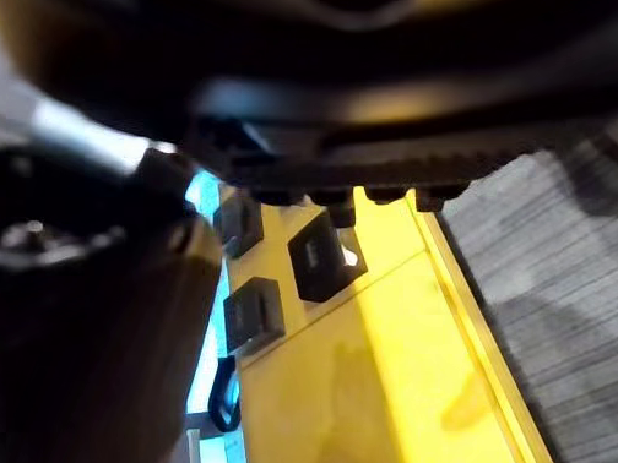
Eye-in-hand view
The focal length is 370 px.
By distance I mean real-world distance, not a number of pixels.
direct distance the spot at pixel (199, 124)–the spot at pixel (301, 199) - 0.039 meters.
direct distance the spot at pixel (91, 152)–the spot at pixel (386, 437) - 0.470 meters.
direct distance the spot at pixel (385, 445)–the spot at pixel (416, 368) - 0.103 meters.
